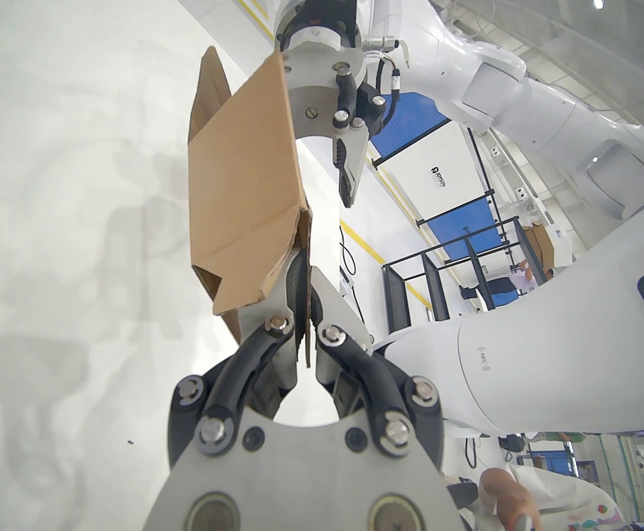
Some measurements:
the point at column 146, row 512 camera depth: 164 mm.
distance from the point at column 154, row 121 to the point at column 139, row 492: 377 mm.
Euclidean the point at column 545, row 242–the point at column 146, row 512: 2105 mm.
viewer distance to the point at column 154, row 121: 285 mm.
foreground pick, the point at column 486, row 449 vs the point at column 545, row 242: The point at column 545, row 242.
